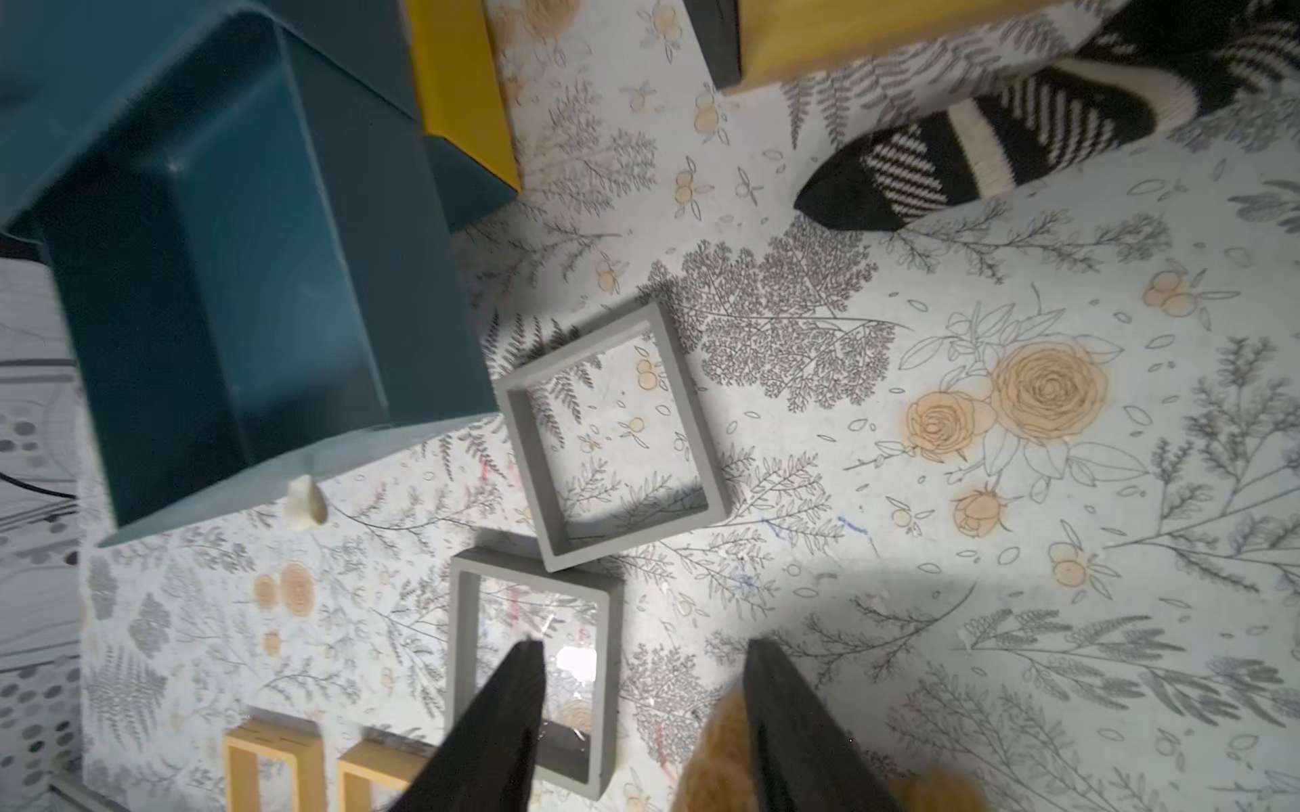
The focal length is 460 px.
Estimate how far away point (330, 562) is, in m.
0.348
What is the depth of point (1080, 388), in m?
0.188
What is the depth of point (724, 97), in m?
0.238
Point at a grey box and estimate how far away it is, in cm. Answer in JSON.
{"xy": [566, 551], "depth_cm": 25.7}
